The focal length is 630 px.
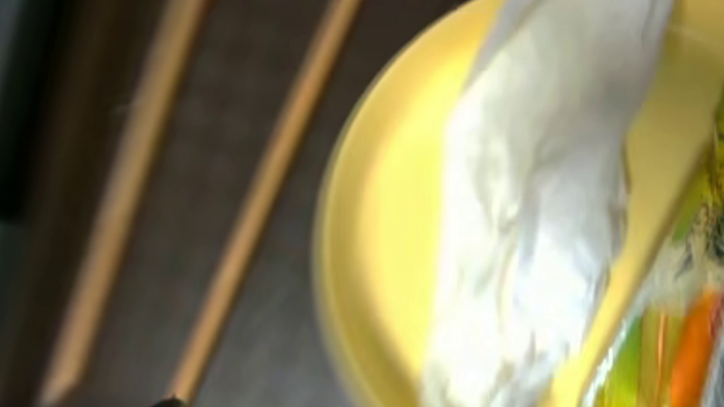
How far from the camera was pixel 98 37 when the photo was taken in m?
0.269

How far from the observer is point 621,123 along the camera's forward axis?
190mm

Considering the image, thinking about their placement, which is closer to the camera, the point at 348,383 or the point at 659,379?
the point at 659,379

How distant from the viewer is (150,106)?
0.264 meters

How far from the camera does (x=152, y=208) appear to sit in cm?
26.2

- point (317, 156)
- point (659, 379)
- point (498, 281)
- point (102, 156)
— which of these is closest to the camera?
point (659, 379)

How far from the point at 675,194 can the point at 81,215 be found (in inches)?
9.03

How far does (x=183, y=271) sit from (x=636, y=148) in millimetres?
179

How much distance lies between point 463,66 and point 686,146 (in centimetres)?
8.4

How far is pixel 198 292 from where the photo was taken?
0.254 meters

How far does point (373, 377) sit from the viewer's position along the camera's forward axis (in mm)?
220

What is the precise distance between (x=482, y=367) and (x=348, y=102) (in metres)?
0.111

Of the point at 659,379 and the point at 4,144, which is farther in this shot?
the point at 4,144

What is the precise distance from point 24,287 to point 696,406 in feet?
0.848

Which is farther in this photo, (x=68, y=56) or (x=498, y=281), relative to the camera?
(x=68, y=56)

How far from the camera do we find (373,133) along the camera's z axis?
0.739 feet

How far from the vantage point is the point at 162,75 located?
26.3 cm

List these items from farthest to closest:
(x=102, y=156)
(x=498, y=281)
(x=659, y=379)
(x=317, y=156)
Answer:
(x=102, y=156)
(x=317, y=156)
(x=498, y=281)
(x=659, y=379)

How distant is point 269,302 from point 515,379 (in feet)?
0.321

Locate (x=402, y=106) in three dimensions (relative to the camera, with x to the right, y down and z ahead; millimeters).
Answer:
(15, -35, 225)

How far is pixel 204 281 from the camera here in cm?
25.4

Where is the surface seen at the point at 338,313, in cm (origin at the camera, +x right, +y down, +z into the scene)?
(-0.7, 3.9, 22.1)

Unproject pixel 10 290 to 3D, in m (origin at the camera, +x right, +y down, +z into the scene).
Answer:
(-0.139, 0.035, 0.269)
